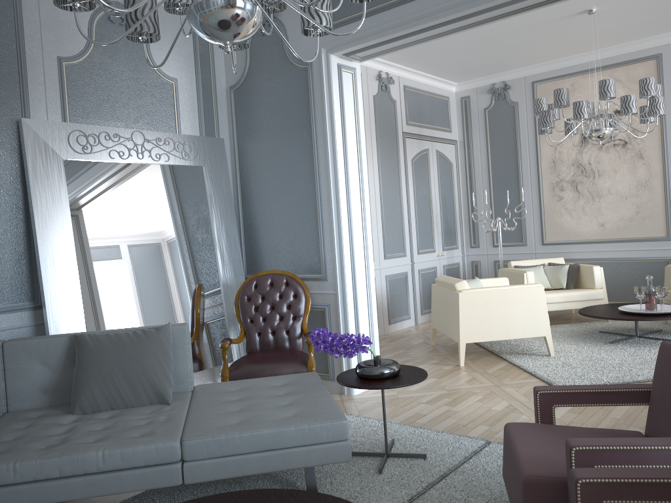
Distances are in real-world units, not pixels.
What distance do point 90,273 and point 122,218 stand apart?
1.31 feet

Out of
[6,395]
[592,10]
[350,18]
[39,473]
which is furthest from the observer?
[592,10]

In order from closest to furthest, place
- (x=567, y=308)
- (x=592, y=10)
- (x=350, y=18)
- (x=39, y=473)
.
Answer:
(x=39, y=473)
(x=350, y=18)
(x=592, y=10)
(x=567, y=308)

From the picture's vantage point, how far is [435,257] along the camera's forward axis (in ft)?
21.7

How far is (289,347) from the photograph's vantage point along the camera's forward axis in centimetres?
372

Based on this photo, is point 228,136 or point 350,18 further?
point 228,136

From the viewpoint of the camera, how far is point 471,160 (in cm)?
703

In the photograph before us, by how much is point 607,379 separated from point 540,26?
315 cm

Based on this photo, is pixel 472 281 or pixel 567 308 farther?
pixel 567 308

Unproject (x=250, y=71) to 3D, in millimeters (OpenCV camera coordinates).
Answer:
(-607, -1215, 4159)

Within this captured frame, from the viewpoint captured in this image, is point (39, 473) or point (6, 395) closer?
point (39, 473)

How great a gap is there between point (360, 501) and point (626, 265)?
483 cm

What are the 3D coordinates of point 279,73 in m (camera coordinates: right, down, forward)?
(-0.38, -1.15, 3.98)

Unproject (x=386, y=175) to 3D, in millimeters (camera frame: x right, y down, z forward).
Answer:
(526, -677, 5939)

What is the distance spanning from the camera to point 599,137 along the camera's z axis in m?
4.77

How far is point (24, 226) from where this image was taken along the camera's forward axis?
10.5ft

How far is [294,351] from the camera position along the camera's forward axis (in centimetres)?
364

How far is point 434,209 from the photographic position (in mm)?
6637

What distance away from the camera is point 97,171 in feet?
11.3

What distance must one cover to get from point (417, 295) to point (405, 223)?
0.80 metres

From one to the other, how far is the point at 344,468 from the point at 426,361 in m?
2.08

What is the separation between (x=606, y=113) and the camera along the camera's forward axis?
476cm

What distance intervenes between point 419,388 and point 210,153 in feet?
7.08
